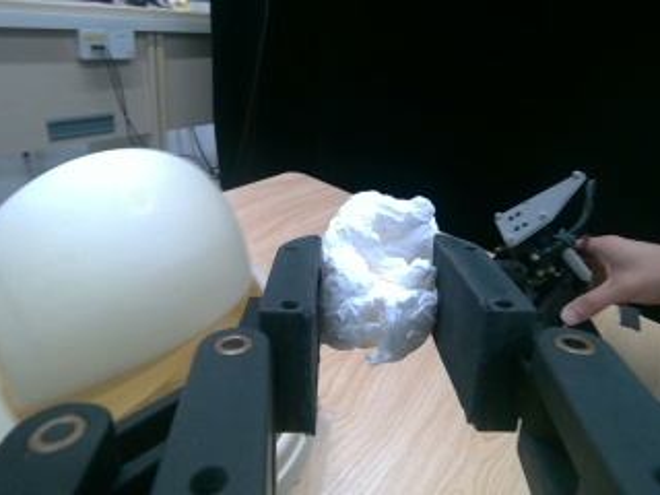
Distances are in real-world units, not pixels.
**Question:** how far is it the spot at pixel (7,81) to the spot at pixel (508,178)
Roughly is fine. Spell it out.
**Answer:** One hundred thirty-nine centimetres

**Question:** Find the crumpled paper wad and give the pixel.
**Answer:** (380,273)

**Question:** Which has the larger depth value, the spot at pixel (586,345) or the spot at pixel (376,157)?
**Answer:** The spot at pixel (376,157)

